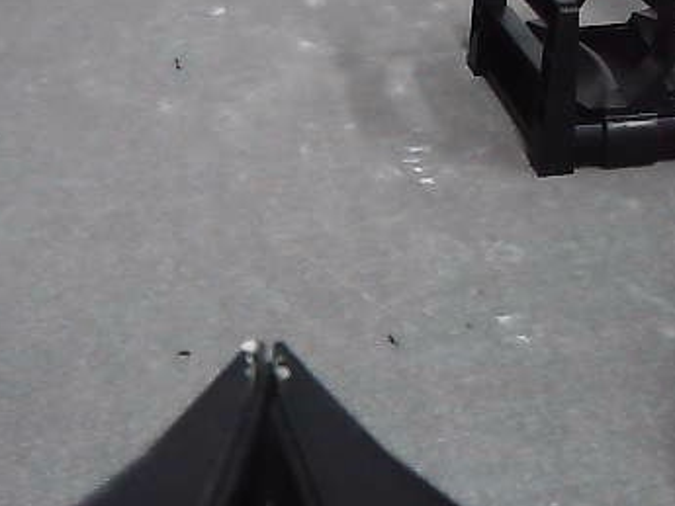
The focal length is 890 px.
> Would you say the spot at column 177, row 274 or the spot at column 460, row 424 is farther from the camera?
Between the spot at column 177, row 274 and the spot at column 460, row 424, the greater distance from the camera belongs to the spot at column 177, row 274.
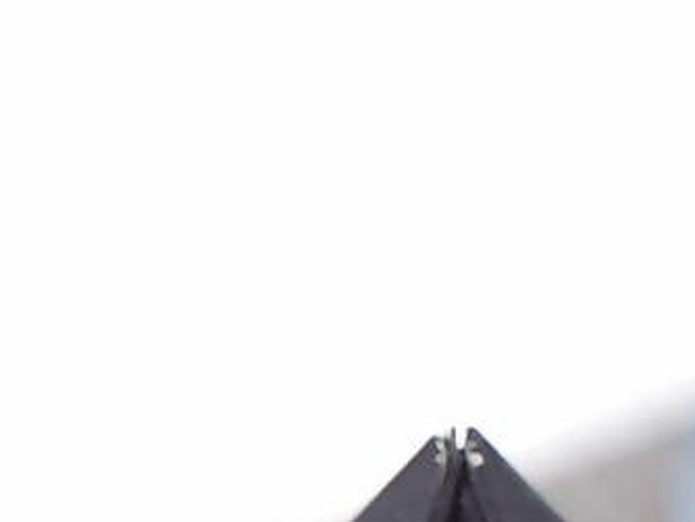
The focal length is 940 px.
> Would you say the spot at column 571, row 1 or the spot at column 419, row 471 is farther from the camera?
Between the spot at column 571, row 1 and the spot at column 419, row 471, the greater distance from the camera belongs to the spot at column 571, row 1.
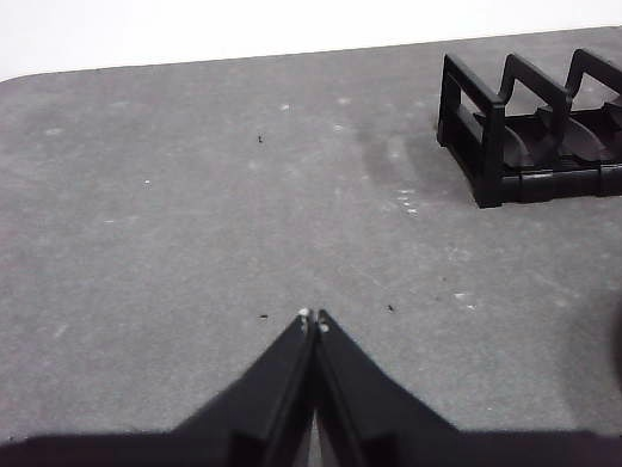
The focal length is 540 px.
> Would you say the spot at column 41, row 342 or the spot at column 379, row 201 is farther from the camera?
Between the spot at column 41, row 342 and the spot at column 379, row 201, the greater distance from the camera belongs to the spot at column 379, row 201.
